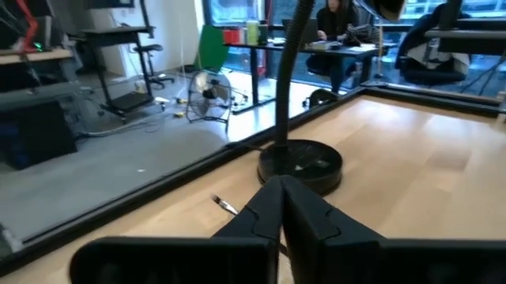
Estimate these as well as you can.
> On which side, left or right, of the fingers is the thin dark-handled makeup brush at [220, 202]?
left
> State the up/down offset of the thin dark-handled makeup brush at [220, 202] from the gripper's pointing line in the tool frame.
down by 12.9 cm
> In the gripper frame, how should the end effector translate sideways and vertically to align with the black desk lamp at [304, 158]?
right by 6.1 cm; down by 9.2 cm
